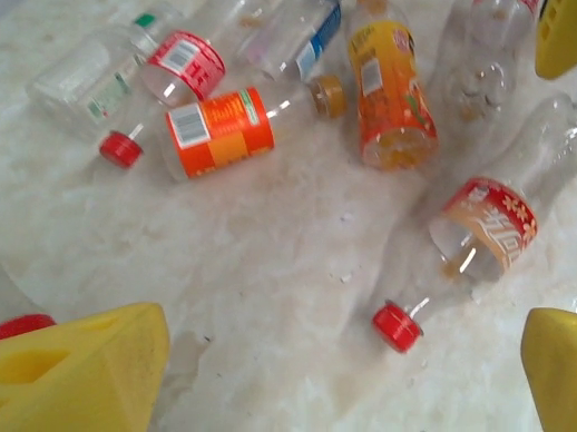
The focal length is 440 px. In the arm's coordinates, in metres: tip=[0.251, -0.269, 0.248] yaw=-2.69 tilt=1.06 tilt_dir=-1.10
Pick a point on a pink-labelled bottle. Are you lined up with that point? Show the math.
Pink-labelled bottle: at (463, 247)
Where the gripper would land, going straight down: (355, 420)
Gap right in the picture ≈ 0.074 m
Gap up in the picture ≈ 0.097 m
Picture right, in the arm's axes = (cos(yaw), sin(yaw)) = (cos(-2.69), sin(-2.69)) = (-0.900, -0.436)
Picture up, in the arm's axes = (-sin(yaw), cos(yaw)) = (0.436, -0.900)
Move = gap right × picture right + gap up × picture up = 0.074 × (-0.900, -0.436) + 0.097 × (0.436, -0.900) = (-0.024, -0.120) m
New position = tip + move = (0.251, -0.269) + (-0.024, -0.120) = (0.227, -0.389) m
Distance to move = √((-0.024)² + (-0.120)²) = 0.122 m
Lined up (within 0.02 m)? 0.122 ≥ 0.02, so no
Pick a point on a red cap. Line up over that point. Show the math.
Red cap: at (399, 331)
Where the gripper would land, going straight down: (355, 420)
Gap right in the picture ≈ 0.028 m
Gap up in the picture ≈ 0.046 m
Picture right, in the arm's axes = (cos(yaw), sin(yaw)) = (cos(-2.69), sin(-2.69)) = (-0.900, -0.436)
Picture up, in the arm's axes = (-sin(yaw), cos(yaw)) = (0.436, -0.900)
Move = gap right × picture right + gap up × picture up = 0.028 × (-0.900, -0.436) + 0.046 × (0.436, -0.900) = (-0.005, -0.054) m
New position = tip + move = (0.251, -0.269) + (-0.005, -0.054) = (0.246, -0.323) m
Distance to move = √((-0.005)² + (-0.054)²) = 0.054 m
Lined up to begin with (within 0.02 m)? 0.054 ≥ 0.02, so no
